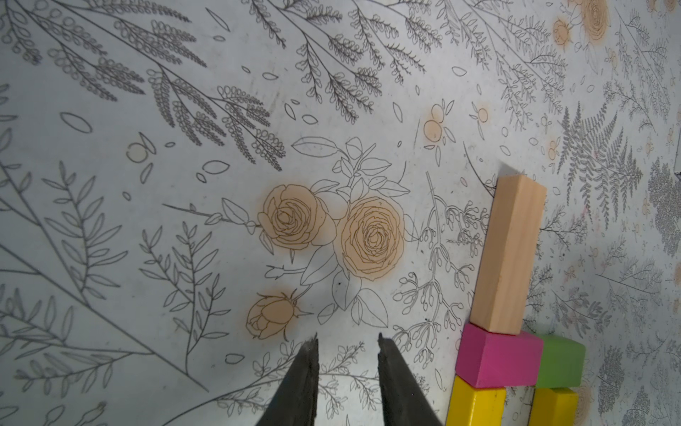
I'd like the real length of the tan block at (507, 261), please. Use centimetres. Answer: ~8.7 cm
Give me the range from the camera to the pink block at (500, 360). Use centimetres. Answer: ~13.8 cm
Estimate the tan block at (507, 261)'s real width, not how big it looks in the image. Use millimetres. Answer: ~30 mm
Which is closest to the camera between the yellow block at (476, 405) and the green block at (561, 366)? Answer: The yellow block
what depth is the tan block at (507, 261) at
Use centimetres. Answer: ~13.8 cm
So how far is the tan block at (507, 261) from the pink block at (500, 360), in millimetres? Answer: ~54 mm
